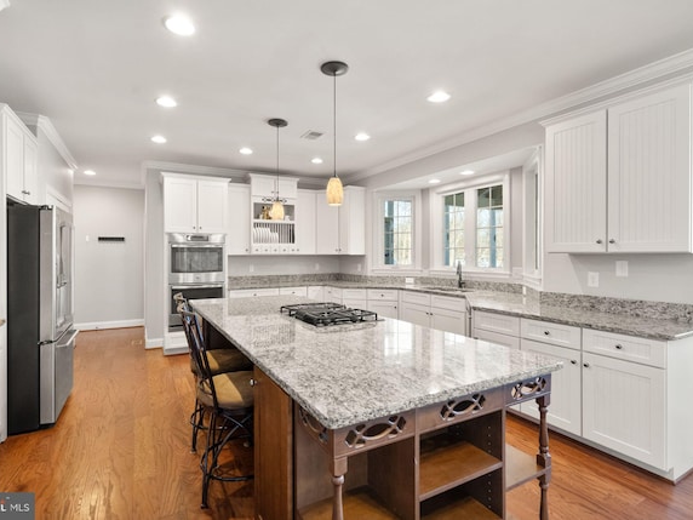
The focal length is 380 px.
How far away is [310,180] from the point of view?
651cm

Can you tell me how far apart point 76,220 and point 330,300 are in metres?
4.78

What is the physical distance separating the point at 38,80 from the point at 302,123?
82.7 inches

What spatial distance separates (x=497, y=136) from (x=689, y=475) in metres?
2.99

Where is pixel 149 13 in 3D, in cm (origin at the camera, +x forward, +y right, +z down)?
(204, -106, -132)

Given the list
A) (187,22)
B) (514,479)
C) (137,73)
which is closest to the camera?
(514,479)

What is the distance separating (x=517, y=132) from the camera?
3647 millimetres

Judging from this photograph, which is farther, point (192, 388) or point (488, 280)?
point (488, 280)

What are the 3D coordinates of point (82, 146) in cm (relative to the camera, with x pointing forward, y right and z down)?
(449, -313, -135)

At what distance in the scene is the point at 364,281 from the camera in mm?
6109

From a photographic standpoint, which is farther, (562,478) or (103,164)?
(103,164)

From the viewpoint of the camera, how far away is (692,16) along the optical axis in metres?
2.14

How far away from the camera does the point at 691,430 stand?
94.5 inches

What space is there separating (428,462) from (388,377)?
388 millimetres

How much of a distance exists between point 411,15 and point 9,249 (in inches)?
126

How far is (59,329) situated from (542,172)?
4340mm

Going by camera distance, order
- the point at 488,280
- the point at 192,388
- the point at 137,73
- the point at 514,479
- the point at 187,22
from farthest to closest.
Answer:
the point at 488,280, the point at 192,388, the point at 137,73, the point at 187,22, the point at 514,479

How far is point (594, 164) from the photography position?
2.81m

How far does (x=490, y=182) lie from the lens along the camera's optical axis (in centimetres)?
469

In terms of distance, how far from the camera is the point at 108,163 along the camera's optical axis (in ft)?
17.6

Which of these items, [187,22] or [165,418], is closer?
[187,22]

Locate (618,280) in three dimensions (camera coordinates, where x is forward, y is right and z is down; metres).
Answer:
(2.91, 2.02, 0.15)

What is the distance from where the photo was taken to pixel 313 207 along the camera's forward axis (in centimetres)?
620
